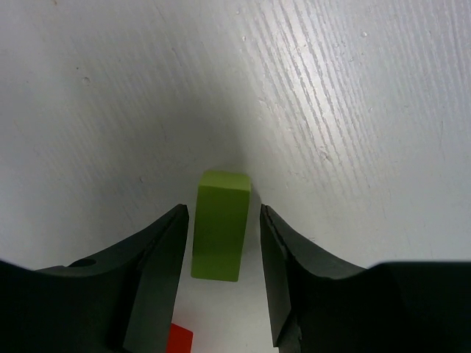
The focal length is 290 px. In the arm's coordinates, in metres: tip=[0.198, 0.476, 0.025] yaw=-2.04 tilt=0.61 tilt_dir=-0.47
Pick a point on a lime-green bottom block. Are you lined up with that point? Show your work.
Lime-green bottom block: pixel (223, 201)
Spot straight below the gripper: (223, 212)
Error right in the picture ≈ 0.000 m
Error up in the picture ≈ 0.009 m
Picture right, in the arm's axes = (cos(yaw), sin(yaw)) = (cos(-2.04), sin(-2.04)) = (-0.452, -0.892)
Picture up, in the arm's axes = (-sin(yaw), cos(yaw)) = (0.892, -0.452)
Move = error right × picture right + error up × picture up = 0.000 × (-0.452, -0.892) + 0.009 × (0.892, -0.452) = (0.008, -0.004) m
Goal = tip + move = (0.198, 0.476) + (0.008, -0.004) = (0.206, 0.472) m
Distance to move = √(0.008² + (-0.004)²) = 0.009 m
Lined up (within 0.02 m)? 0.009 < 0.02, so yes
